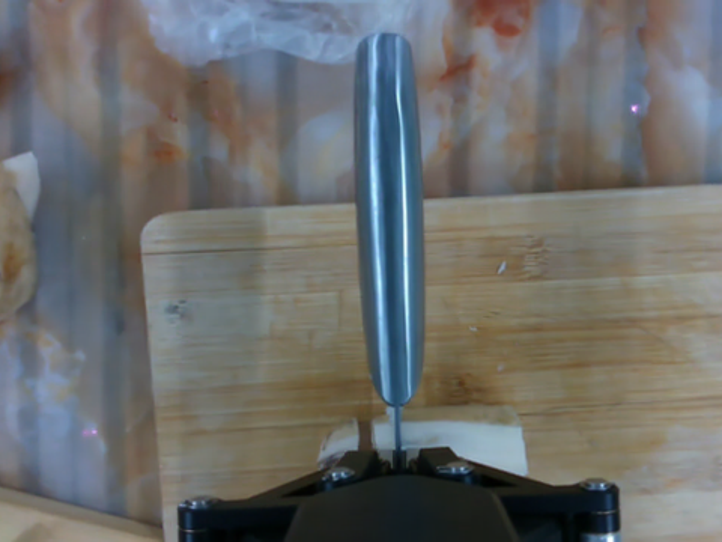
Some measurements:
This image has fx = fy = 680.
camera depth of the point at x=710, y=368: 30.0 centimeters.
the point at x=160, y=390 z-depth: 30.9 centimeters.
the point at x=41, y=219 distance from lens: 32.3 centimeters.
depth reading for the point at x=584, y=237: 29.8 centimeters.
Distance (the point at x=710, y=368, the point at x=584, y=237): 8.3 centimeters.
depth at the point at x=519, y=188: 31.4 centimeters.
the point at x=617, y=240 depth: 29.8 centimeters.
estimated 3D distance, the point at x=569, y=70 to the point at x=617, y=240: 8.2 centimeters.
